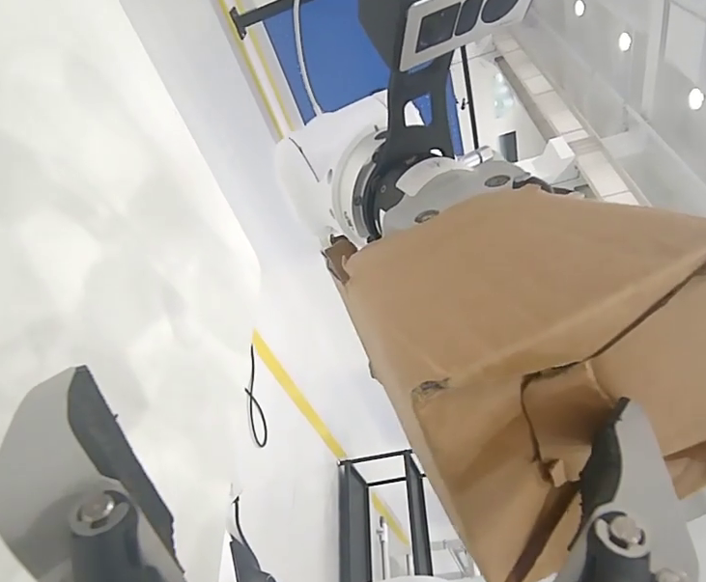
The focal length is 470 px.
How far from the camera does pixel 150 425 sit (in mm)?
327

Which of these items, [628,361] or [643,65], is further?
[643,65]

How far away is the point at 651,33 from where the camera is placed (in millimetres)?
5322

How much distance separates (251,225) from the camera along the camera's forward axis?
2.255 m

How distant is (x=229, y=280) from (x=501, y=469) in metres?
0.455

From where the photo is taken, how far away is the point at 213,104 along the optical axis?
7.373 feet

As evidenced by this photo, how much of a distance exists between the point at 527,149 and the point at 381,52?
21.863ft

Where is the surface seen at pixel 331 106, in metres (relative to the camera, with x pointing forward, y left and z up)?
(2.945, 0.122, 1.071)

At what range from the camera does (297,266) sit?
273.0cm

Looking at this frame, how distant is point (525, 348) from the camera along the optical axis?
0.094 metres

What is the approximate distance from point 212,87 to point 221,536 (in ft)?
7.498

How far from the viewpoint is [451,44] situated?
199mm

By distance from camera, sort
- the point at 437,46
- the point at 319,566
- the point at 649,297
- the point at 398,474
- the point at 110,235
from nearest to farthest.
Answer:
1. the point at 649,297
2. the point at 437,46
3. the point at 110,235
4. the point at 319,566
5. the point at 398,474

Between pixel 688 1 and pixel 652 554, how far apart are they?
642.5 cm

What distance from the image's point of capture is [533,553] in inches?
4.51

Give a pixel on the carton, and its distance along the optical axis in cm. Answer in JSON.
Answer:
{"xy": [552, 317], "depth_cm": 9.8}

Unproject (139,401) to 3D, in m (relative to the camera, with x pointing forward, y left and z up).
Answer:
(0.325, 0.153, -0.078)

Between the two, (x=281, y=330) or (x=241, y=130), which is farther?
(x=241, y=130)
